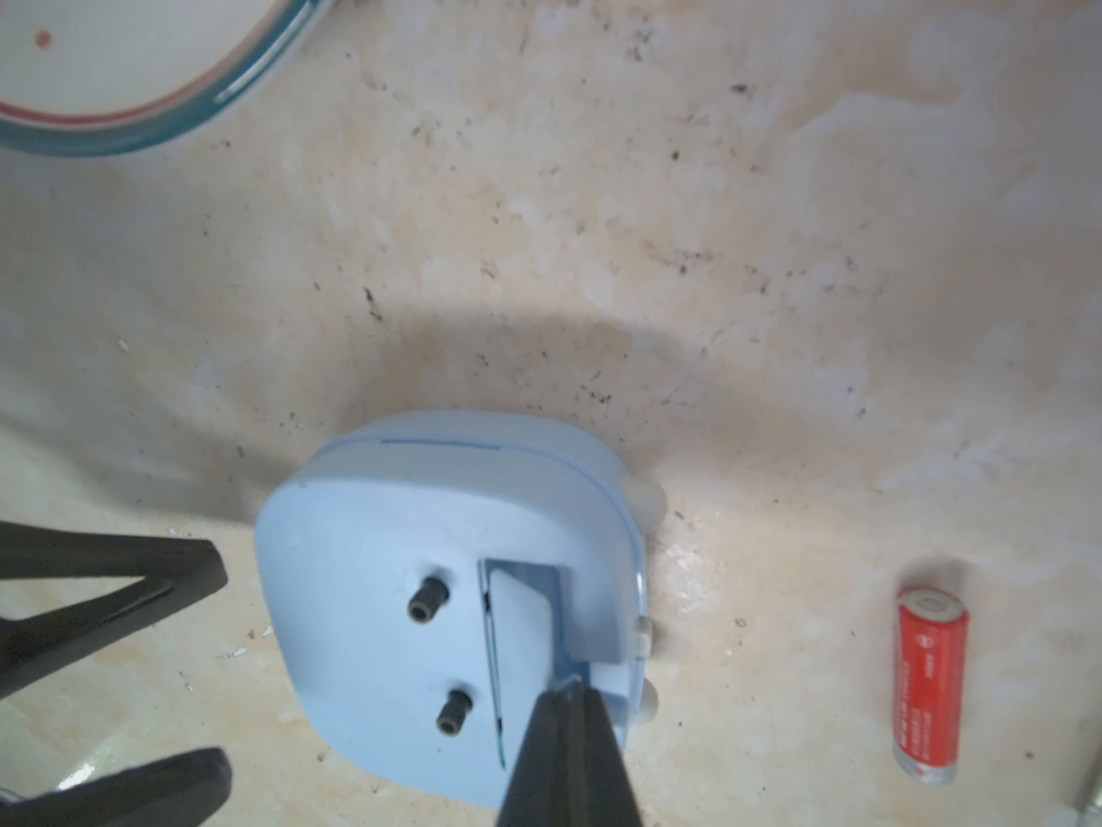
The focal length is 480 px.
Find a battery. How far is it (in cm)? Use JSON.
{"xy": [930, 624], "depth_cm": 11.0}
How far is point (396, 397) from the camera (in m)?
0.14
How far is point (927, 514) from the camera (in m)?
0.11
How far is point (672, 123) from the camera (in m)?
0.10
